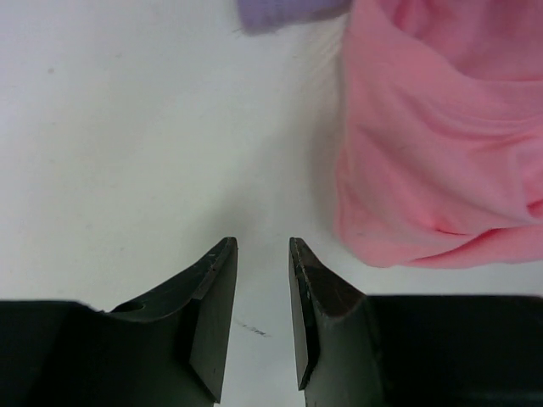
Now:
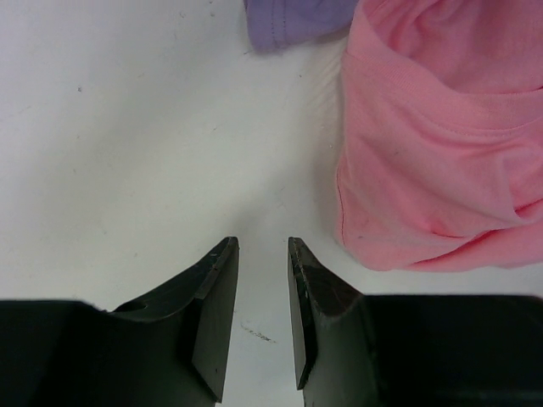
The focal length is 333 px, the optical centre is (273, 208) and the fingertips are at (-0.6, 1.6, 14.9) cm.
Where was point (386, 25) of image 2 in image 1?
[392, 1]
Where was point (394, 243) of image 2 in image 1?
[395, 240]
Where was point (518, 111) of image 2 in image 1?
[536, 100]
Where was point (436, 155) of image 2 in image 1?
[444, 149]
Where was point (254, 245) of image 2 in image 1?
[248, 239]
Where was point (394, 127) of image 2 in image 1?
[400, 118]
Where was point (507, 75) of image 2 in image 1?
[526, 60]
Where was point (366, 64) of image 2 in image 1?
[371, 47]
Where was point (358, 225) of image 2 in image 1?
[358, 221]
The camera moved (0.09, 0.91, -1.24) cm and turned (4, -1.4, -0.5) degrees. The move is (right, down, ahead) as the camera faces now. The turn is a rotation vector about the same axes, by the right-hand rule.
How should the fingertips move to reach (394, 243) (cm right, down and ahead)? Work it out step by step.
Same point in image 1: (395, 240)
Lens distortion: small
Without the rotation = (395, 240) rotated by (-4, 1.4, 0.5) degrees = (405, 265)
Shift in y = 265 - 243 = 22 px
Pixels from centre = 265 - 208 = 57 px
Depth = (focal length * move down - pixels from centre * move ahead) / shift = (333 * 0.91 - 57 * (-1.24)) / 22 = (303.03 - (-70.68)) / 22 = 373.71 / 22 = 17.0 cm
Right of the camera = (x - centre x) * depth / focal length = (394 - 273) * 17.0 / 333 = 6.2 cm
Down from the camera = (y - centre y) * depth / focal length = (243 - 208) * 17.0 / 333 = 1.8 cm
Offset = (right, down, depth) - fingertips = (6.2, 1.8, 17.0) - (-0.6, 1.6, 14.9) = (6.8, 0.2, 2.1) cm
Between the fingers? no
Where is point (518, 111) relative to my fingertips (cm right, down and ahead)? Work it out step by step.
Same point in image 1: (536, 100)
Lens distortion: small
Without the rotation = (536, 100) rotated by (-4, 1.4, 0.5) degrees = (545, 126)
Shift in x = 545 - 518 = 27 px
Pixels from centre = 545 - 273 = 272 px
Depth = (focal length * move right - pixels from centre * move ahead) / shift = (333 * 0.09 - 272 * (-1.24)) / 27 = (29.97 - (-337.28)) / 27 = 367.25 / 27 = 13.6 cm
Right of the camera ≈ 10.2 cm
Down from the camera ≈ -4.0 cm
Offset = (right, down, depth) - fingertips = (10.2, -4.0, 13.6) - (-0.6, 1.6, 14.9) = (10.8, -5.6, -1.3) cm
Between the fingers? no
